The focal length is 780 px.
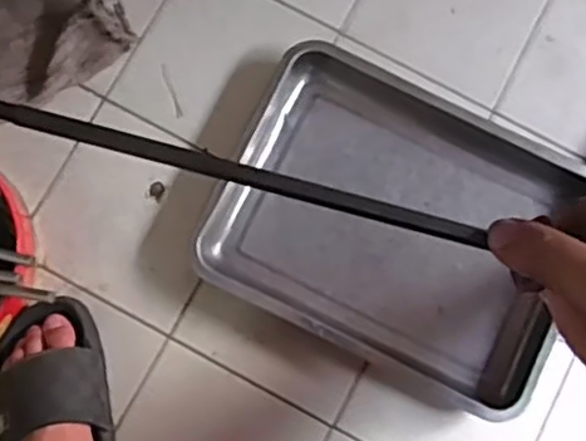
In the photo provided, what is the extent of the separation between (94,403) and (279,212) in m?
0.277

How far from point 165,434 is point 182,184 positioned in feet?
0.880

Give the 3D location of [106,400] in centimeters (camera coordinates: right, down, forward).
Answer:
(-19.6, 18.8, 81.2)

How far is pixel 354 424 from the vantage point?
817 mm

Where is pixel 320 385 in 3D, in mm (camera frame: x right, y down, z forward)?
(29, 175, 826)

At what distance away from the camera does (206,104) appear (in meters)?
0.904

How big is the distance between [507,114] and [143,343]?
0.484 metres

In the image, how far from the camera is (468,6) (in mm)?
914

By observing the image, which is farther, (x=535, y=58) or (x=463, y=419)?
(x=535, y=58)

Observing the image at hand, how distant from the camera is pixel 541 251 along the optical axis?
239 mm

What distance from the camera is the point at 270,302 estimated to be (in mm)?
792

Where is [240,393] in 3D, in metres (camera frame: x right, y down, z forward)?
(-0.056, 0.185, 0.830)

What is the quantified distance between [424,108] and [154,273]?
0.353 m

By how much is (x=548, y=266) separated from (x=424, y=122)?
66.0 cm

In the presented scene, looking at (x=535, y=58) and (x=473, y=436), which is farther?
(x=535, y=58)

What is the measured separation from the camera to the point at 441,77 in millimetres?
905

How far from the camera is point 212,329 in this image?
0.845 m

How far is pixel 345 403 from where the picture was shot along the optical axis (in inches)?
32.29

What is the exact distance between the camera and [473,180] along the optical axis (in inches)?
34.68

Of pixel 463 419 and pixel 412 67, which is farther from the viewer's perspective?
pixel 412 67

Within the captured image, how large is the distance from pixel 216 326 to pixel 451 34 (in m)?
0.434
